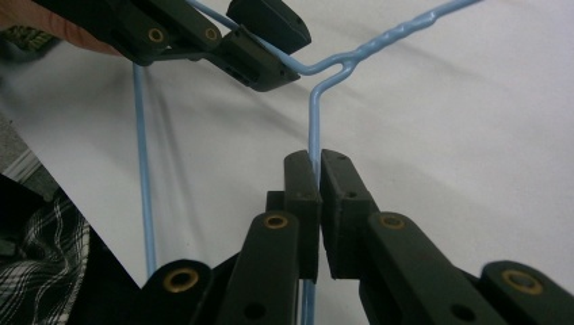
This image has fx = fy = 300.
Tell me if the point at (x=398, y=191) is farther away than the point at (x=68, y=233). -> No
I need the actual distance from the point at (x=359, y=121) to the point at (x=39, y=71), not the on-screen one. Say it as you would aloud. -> Twenty-four centimetres
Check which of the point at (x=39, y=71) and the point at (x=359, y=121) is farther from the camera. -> The point at (x=39, y=71)
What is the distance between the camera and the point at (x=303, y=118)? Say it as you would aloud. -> Seventeen centimetres
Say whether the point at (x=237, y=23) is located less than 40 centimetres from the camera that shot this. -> Yes
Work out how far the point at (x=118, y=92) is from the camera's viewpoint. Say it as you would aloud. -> Twenty centimetres
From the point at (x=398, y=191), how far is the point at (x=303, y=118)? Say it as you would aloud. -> Seven centimetres
